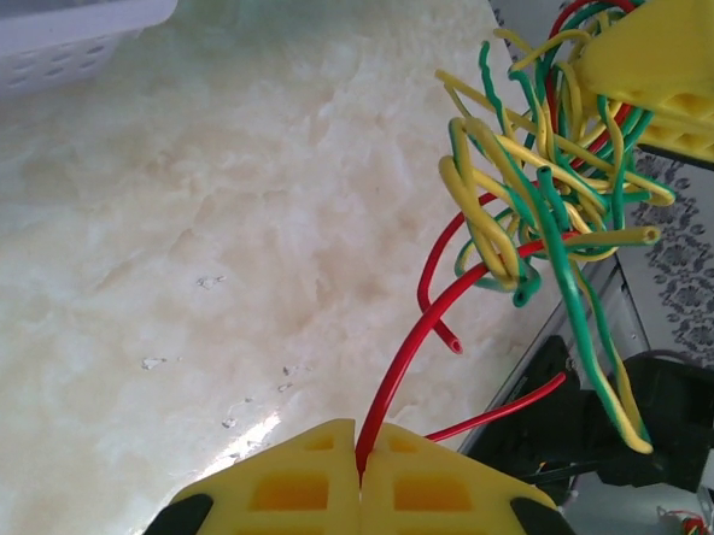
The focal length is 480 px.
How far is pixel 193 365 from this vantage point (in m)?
0.25

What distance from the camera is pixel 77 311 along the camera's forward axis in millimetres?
218

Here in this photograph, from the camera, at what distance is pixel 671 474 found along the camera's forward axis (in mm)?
313

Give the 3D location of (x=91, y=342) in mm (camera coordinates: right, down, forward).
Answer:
(-125, 35, 220)

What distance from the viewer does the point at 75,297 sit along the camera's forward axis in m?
0.22

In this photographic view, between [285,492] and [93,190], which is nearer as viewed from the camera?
[285,492]

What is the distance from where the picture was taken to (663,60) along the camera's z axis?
12.9cm

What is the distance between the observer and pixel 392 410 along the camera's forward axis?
33.5cm

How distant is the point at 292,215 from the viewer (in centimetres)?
30.5

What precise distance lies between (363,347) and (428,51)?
277 millimetres

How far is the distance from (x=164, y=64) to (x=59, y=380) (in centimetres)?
17.5

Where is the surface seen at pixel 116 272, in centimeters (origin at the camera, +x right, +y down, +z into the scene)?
(-11.8, 0.3, 23.2)

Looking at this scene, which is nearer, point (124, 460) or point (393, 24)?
point (124, 460)

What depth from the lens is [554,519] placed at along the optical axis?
5.9 centimetres

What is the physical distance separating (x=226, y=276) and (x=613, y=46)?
0.21 meters

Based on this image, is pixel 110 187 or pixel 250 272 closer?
pixel 110 187

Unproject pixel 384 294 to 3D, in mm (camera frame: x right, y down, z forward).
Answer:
(20, 20, 347)

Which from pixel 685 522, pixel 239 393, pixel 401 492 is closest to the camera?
pixel 401 492

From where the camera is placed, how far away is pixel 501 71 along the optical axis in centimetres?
50.9

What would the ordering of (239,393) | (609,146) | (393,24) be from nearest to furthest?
(609,146), (239,393), (393,24)

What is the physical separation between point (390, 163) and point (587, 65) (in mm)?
234

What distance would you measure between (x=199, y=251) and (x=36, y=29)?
0.13 metres
